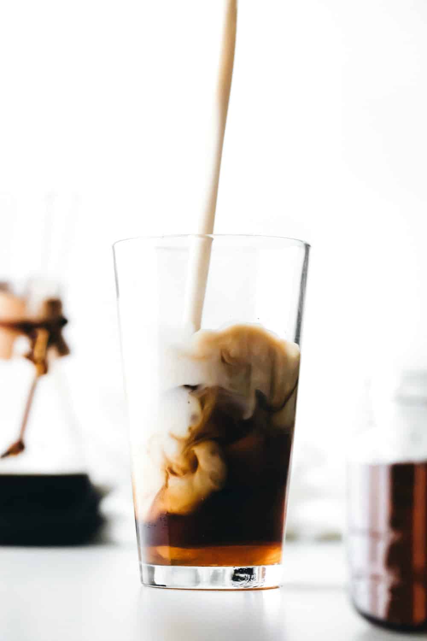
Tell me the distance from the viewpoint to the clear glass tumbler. about 0.440 metres
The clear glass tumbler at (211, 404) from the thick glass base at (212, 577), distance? about 0.071 metres
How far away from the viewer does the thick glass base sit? about 0.433 metres
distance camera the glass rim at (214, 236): about 0.452 metres
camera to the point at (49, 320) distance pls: about 0.602 metres
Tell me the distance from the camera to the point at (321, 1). about 0.621 metres
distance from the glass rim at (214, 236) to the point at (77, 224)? about 0.185 metres
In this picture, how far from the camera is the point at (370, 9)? about 0.618 metres
